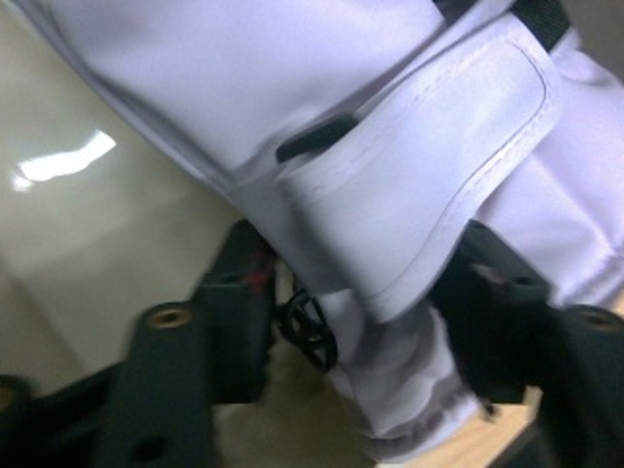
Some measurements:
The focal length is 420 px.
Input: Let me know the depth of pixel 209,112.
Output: 83 mm.
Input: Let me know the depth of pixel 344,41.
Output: 84 mm.
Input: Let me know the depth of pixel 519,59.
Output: 91 mm.
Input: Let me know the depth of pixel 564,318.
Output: 66 mm.
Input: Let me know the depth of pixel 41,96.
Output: 134 mm.
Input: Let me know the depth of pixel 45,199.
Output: 133 mm.
